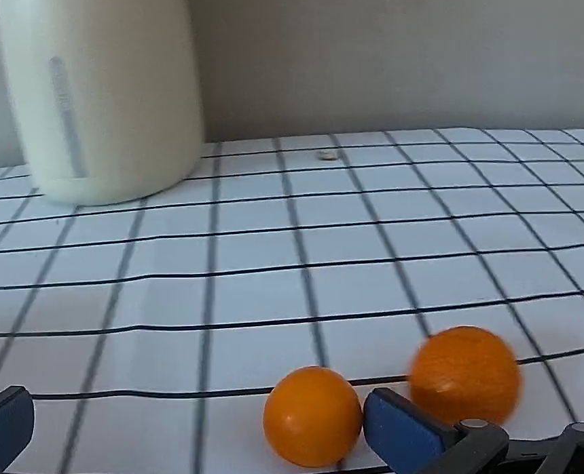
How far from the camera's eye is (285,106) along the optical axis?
426 millimetres

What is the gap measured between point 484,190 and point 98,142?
255mm

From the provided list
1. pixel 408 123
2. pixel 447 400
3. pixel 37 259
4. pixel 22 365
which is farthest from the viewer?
pixel 408 123

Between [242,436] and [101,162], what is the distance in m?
0.206

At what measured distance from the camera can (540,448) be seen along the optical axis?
0.289ft

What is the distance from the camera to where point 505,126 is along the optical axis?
45.2 centimetres

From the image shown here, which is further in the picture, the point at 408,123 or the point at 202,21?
the point at 408,123

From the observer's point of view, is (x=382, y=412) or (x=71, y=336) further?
(x=71, y=336)

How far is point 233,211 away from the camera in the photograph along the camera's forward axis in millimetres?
309

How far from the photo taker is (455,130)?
431 millimetres

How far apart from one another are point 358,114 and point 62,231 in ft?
0.879

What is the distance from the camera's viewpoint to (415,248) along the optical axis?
0.268m

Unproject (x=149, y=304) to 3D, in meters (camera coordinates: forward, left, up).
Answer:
(0.230, 0.067, -0.032)

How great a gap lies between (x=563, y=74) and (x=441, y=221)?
0.273m

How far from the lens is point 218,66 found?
40.1 cm

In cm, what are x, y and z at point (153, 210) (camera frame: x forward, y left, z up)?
(31.2, 8.7, 1.7)

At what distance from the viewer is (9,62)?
11.04 inches

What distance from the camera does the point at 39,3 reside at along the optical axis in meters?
0.252

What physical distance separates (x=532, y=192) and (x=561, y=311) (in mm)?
132

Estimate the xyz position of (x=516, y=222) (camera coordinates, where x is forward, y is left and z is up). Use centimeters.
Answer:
(29.1, -13.9, 1.1)

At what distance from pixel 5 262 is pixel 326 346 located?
0.195 metres

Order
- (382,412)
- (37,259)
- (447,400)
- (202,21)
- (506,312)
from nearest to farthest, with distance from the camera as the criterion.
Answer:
(382,412), (447,400), (506,312), (37,259), (202,21)
